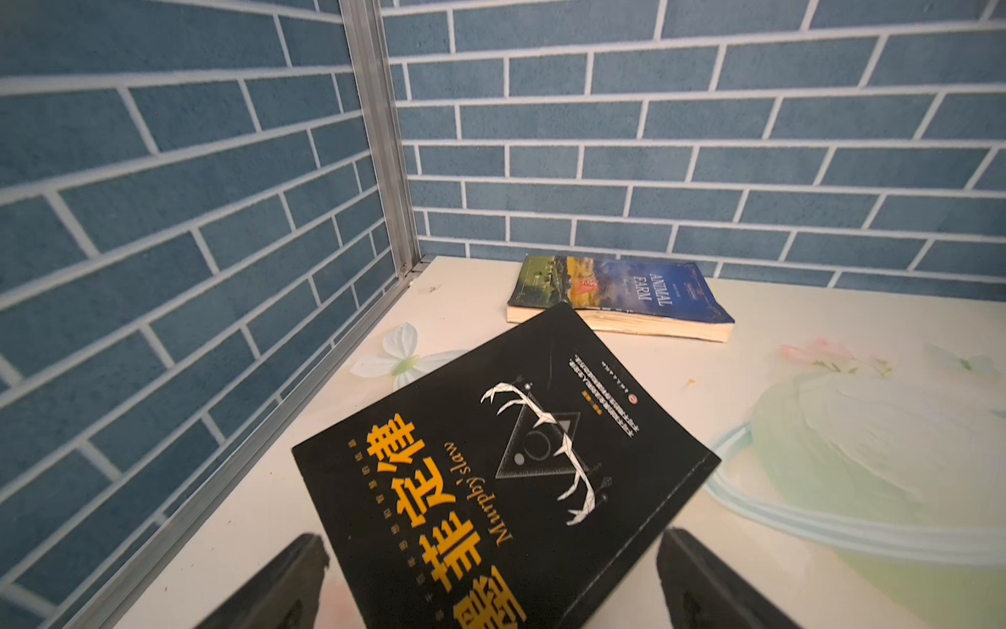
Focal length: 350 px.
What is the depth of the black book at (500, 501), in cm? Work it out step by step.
Actual size: about 20.5 cm
Endpoints: (348, 584), (665, 412)
Apparent size = sqrt((665 - 348)^2 + (584 - 412)^2) = 361 px
Depth = focal length * actual size / apparent size = 350 * 20.5 / 361 = 19.9 cm
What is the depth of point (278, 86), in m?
0.34
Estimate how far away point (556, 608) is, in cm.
16.0
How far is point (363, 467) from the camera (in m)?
0.18
